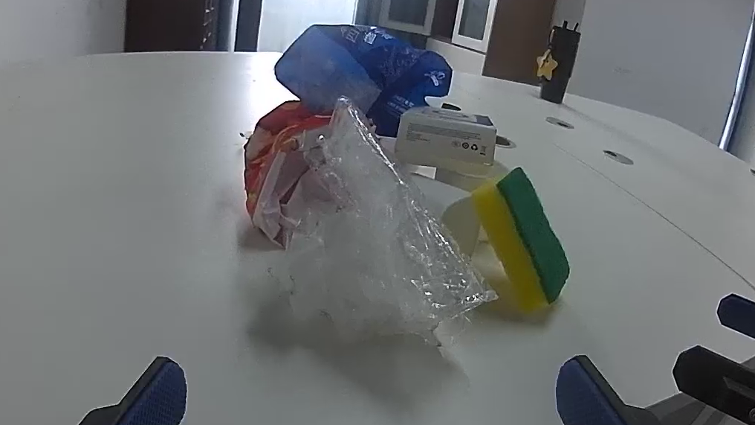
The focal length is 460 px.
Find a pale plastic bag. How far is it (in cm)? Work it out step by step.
Location: (374, 263)
Endpoints: (291, 293), (421, 196)
Span in pixels = √((421 − 291)² + (293 − 196)²) = 162 px
Real span ≈ 9.1 cm
Depth = focal length × real span ÷ span in pixels = 460 × 9.1 ÷ 162 = 25.8 cm
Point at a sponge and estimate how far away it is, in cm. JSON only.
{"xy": [511, 212], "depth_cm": 29.1}
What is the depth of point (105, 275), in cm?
26.6
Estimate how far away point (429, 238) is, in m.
0.238
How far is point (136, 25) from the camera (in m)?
2.045
